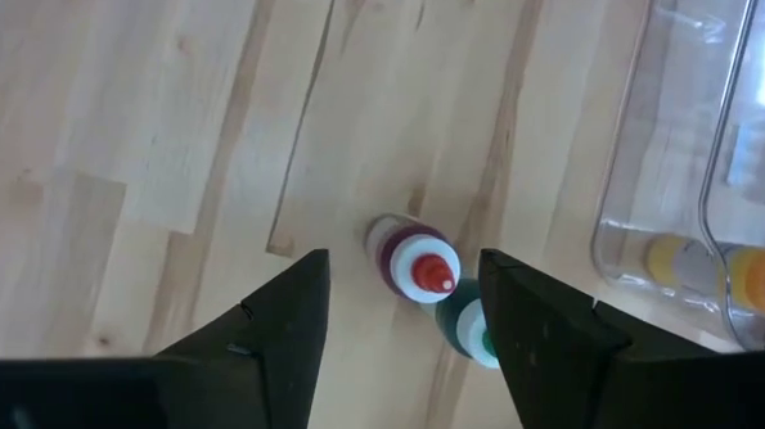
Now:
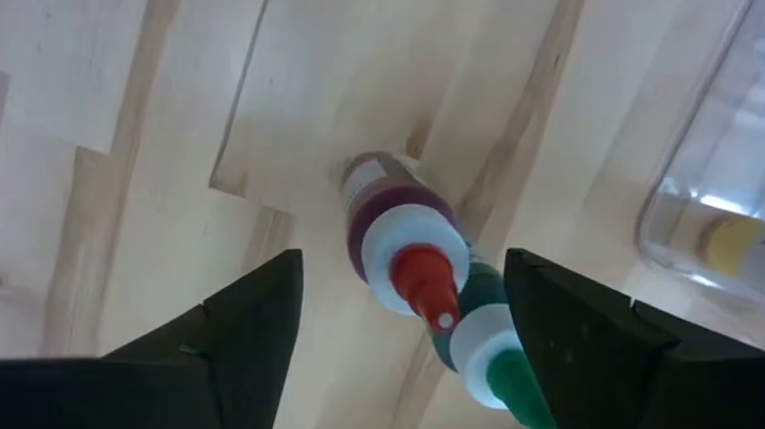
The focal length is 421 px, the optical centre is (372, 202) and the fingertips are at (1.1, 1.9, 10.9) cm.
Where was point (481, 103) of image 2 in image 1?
[458, 172]
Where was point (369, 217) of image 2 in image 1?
[391, 249]
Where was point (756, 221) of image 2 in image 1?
[676, 237]
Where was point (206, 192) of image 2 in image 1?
[264, 256]
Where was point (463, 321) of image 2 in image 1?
[462, 313]
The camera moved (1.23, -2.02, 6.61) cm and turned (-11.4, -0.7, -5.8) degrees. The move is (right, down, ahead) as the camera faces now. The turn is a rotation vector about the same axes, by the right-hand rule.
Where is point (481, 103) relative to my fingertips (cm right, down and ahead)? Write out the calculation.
In image 1: (458, 172)
Lens distortion: small
With the camera's turn undone = (458, 172) rotated by (11.4, 0.7, 5.8) degrees = (473, 95)
Parallax in x = 473 - 481 = -8 px, too small to triangulate
Depth: about 19.4 cm
Right of the camera = (x - centre x) * depth / focal length = (481 - 372) * 19.4 / 421 = 5.0 cm
Down from the camera = (y - centre y) * depth / focal length = (103 - 202) * 19.4 / 421 = -4.6 cm
From the fingertips = (right, down, depth) - fingertips = (5.0, -4.6, 19.4) - (1.1, 1.9, 10.9) = (3.9, -6.5, 8.5) cm
Between the fingers? no
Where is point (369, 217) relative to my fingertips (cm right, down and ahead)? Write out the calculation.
In image 1: (391, 249)
Lens distortion: small
With the camera's turn undone = (391, 249) rotated by (11.4, 0.7, 5.8) degrees = (396, 167)
Parallax in y = 167 - 217 = -50 px
Pixels from centre = 167 - 202 = -35 px
Depth = (focal length * move down - pixels from centre * move ahead) / parallax = (421 * (-2.02) - (-35) * 6.61) / (-50) = (-850.42 - (-231.35)) / (-50) = -619.07 / (-50) = 12.4 cm
Right of the camera = (x - centre x) * depth / focal length = (369 - 372) * 12.4 / 421 = -0.1 cm
Down from the camera = (y - centre y) * depth / focal length = (217 - 202) * 12.4 / 421 = 0.4 cm
From the fingertips = (right, down, depth) - fingertips = (-0.1, 0.4, 12.4) - (1.1, 1.9, 10.9) = (-1.2, -1.5, 1.5) cm
Between the fingers? no
